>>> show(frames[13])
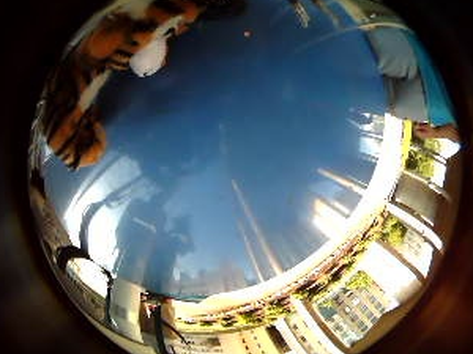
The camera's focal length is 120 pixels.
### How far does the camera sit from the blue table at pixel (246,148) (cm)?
approx. 10.7cm

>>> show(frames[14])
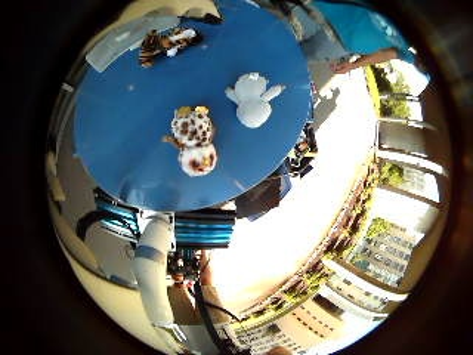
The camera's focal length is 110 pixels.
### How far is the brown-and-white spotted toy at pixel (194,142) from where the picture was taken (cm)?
approx. 20.8cm

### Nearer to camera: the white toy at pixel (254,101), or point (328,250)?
the white toy at pixel (254,101)

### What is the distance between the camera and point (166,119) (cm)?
approx. 23.1cm

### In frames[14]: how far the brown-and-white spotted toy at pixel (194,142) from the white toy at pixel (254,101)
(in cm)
approx. 17.3cm

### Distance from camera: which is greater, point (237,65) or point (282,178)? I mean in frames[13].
point (282,178)

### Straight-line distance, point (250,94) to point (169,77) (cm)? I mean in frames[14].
approx. 22.8cm

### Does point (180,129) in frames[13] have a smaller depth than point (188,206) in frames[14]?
yes

